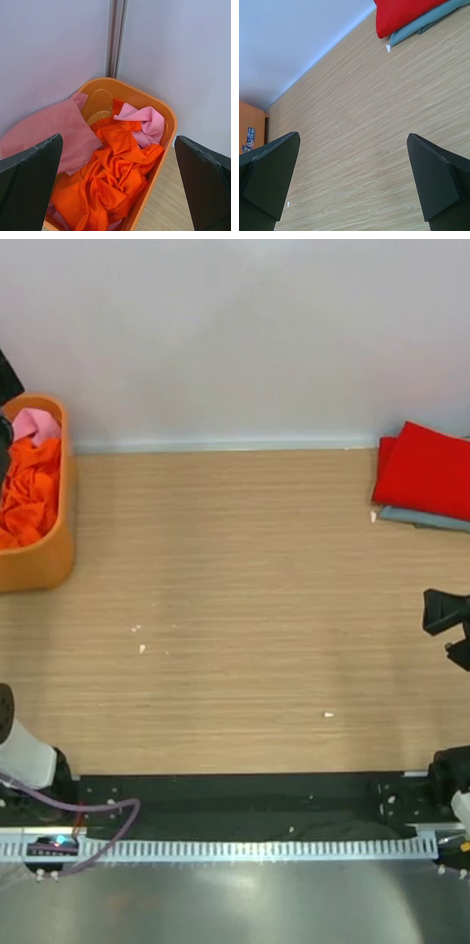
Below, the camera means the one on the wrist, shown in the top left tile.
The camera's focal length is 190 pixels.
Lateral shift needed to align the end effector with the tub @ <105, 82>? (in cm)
5.1 centimeters left
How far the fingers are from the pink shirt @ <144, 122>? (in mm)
Around 400 millimeters
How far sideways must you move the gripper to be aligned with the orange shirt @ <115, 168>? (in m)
0.017 meters left
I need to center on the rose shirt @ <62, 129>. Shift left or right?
Left
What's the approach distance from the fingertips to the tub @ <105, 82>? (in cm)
Around 34.8 centimeters
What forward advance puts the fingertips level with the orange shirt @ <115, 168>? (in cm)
Around 9.9 centimeters
